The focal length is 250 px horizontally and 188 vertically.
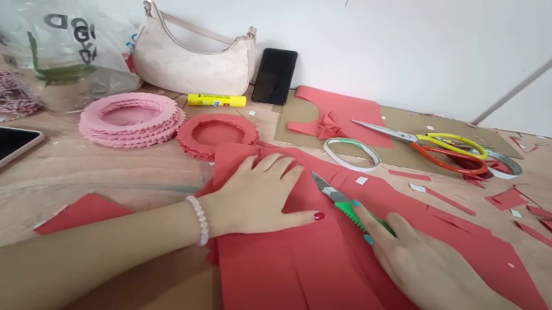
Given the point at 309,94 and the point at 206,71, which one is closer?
the point at 206,71

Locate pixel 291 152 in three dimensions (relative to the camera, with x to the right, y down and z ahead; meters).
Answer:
(0.025, -0.008, 0.412)

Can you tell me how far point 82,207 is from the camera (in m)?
0.288

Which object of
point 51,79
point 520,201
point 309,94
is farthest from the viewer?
point 309,94

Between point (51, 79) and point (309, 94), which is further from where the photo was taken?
point (309, 94)

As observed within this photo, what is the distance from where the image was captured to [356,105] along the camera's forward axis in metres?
0.555

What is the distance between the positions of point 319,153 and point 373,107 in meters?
0.251

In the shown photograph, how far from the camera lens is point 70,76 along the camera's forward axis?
327mm

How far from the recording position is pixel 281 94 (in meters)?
0.510

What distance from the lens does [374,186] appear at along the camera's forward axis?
1.285 ft

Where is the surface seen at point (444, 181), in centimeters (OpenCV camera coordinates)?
(27.5, 5.3, 43.6)

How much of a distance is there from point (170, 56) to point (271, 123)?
261 mm

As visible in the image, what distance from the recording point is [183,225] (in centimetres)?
24.1

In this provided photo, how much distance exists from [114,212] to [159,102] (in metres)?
0.236

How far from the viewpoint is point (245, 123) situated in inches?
16.65

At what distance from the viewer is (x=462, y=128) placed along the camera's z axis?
1.924ft

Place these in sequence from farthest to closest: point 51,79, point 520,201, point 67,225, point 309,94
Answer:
point 309,94, point 520,201, point 51,79, point 67,225

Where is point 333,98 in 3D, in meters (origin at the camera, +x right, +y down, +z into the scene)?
(0.136, -0.175, 0.558)

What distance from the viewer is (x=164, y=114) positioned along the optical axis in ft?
1.242

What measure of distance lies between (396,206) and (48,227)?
404 millimetres

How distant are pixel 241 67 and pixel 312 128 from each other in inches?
8.14

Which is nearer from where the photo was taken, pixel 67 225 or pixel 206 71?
pixel 67 225

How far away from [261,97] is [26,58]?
383mm
